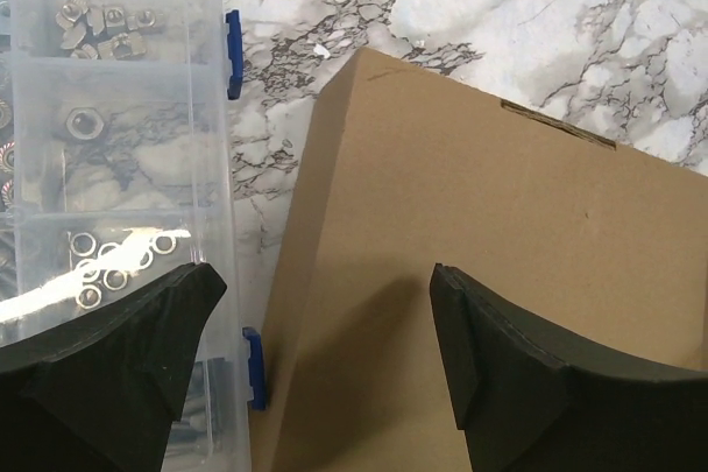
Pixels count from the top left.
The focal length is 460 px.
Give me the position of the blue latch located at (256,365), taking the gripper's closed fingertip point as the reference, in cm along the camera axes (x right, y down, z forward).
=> (-2.4, 3.5, 2.0)
